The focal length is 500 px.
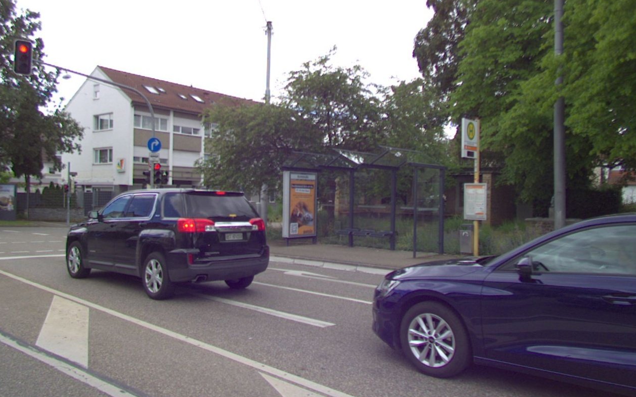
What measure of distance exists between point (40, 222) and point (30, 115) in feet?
26.7

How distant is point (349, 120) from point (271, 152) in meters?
3.17

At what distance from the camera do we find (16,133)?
32.4m

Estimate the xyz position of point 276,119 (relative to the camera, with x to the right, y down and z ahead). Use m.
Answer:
(-1.31, -2.36, 15.45)

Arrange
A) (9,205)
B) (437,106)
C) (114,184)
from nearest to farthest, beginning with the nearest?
(437,106) < (9,205) < (114,184)

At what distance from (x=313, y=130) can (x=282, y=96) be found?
1901 millimetres

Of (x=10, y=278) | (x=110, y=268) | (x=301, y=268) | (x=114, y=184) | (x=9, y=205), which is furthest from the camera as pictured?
(x=114, y=184)

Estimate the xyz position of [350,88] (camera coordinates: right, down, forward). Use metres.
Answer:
(1.21, -4.06, 19.15)

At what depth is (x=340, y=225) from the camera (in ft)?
65.0

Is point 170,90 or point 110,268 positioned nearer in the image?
point 110,268

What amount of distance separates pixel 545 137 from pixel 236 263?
17.3m

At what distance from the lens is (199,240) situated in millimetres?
7140

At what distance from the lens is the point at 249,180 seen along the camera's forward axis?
652 inches

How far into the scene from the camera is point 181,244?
22.8ft

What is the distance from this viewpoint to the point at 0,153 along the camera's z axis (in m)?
31.2

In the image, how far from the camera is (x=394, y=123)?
693 inches

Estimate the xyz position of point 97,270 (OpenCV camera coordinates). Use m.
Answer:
(-3.98, 1.27, 8.79)

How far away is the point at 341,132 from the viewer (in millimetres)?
17739

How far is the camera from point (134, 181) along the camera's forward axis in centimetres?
4098

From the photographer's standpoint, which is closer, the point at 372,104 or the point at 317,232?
the point at 317,232

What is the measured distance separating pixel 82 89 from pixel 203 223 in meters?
43.6

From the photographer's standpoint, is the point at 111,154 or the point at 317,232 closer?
the point at 317,232

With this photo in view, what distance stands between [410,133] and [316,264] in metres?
6.83
